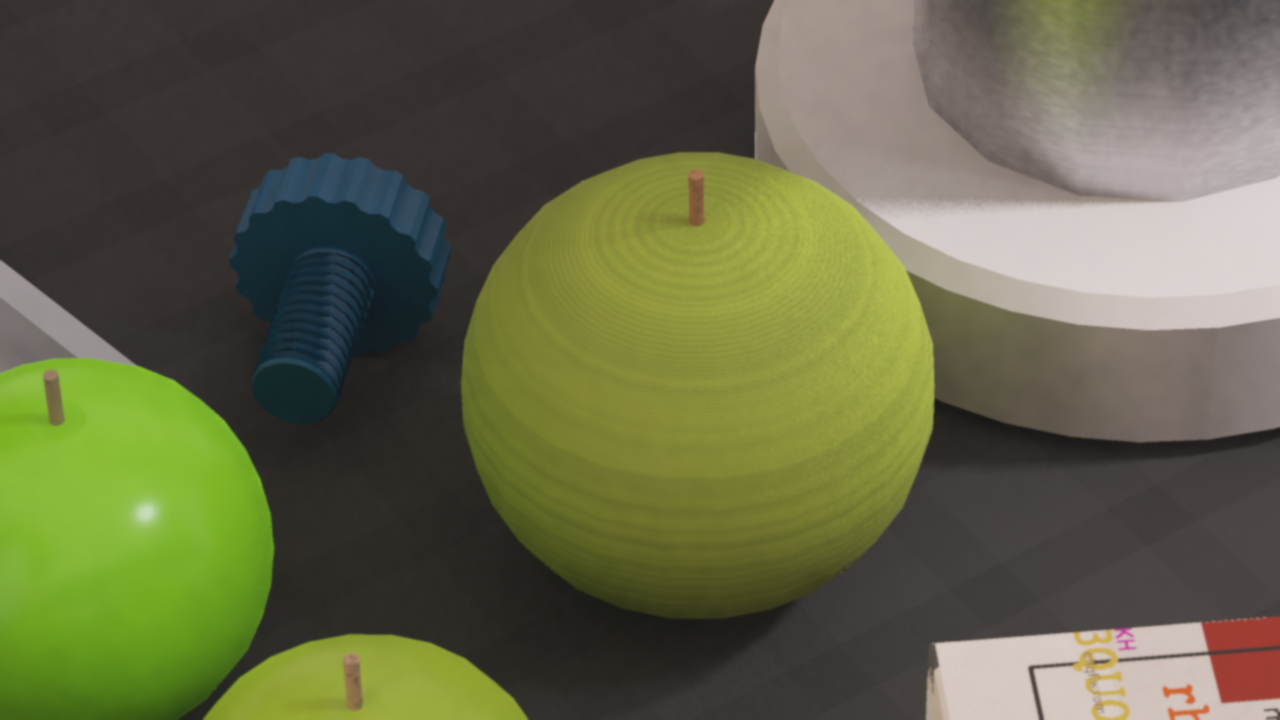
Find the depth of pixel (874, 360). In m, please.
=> I'd estimate 0.75 metres.
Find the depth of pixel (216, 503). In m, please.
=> I'd estimate 0.74 metres.
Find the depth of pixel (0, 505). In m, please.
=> I'd estimate 0.73 metres.
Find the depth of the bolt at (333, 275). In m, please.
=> I'd estimate 0.81 metres.
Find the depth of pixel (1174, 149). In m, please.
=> I'd estimate 0.80 metres.
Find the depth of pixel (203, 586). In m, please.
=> I'd estimate 0.73 metres.
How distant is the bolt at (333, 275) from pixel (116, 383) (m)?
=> Roughly 0.08 metres.
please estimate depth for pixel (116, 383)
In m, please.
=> It's roughly 0.74 metres from the lens.
